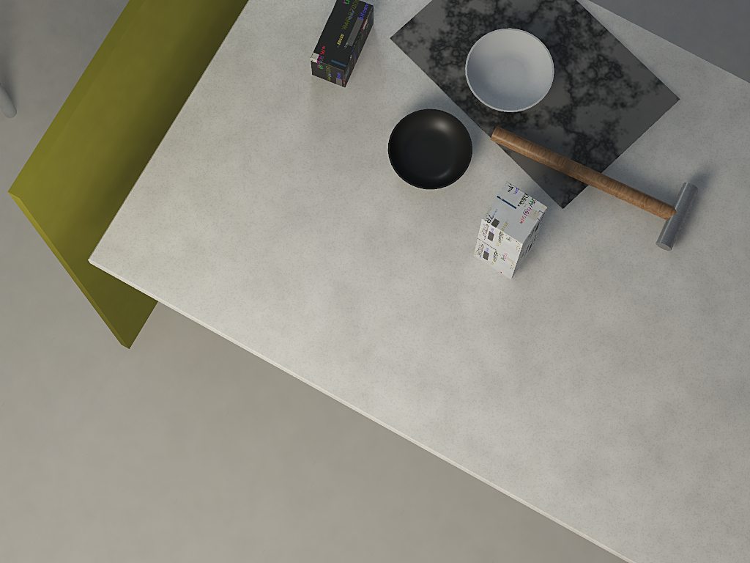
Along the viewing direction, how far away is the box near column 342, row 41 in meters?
About 2.69 m.

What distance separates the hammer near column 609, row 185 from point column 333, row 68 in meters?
About 0.48 m.

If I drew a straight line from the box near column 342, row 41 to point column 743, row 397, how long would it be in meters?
About 0.85 m.

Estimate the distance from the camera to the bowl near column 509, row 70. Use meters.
About 2.76 m.

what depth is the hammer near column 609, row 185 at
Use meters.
About 2.69 m.

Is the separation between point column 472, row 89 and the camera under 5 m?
Yep.

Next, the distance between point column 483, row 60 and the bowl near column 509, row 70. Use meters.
About 0.05 m.

